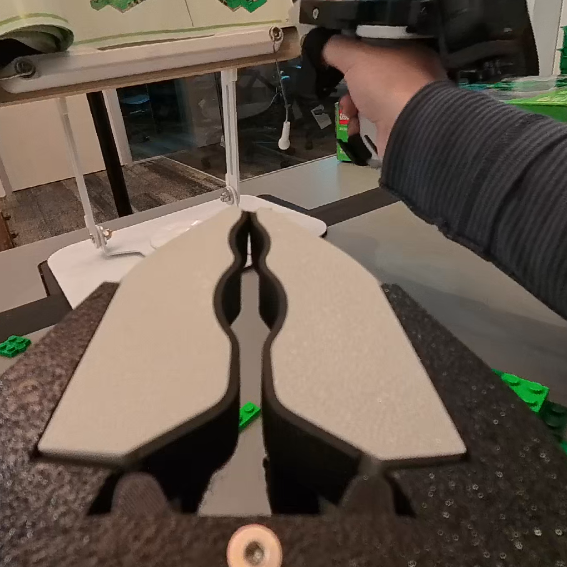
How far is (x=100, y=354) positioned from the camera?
78 mm

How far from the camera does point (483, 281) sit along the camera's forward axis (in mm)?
309

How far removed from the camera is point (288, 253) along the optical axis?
10.6 centimetres

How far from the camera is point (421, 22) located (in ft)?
0.781

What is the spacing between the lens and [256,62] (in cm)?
35.6

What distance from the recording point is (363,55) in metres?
0.274

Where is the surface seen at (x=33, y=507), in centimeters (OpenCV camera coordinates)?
(-3.2, 2.8, 5.8)

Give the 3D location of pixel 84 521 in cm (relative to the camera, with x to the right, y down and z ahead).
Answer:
(-2.5, 2.9, 5.7)

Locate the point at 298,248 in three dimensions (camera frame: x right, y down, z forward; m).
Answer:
(0.003, -0.009, 0.108)

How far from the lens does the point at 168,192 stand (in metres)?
2.846

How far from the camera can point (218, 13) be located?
1.064ft

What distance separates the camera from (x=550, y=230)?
194mm
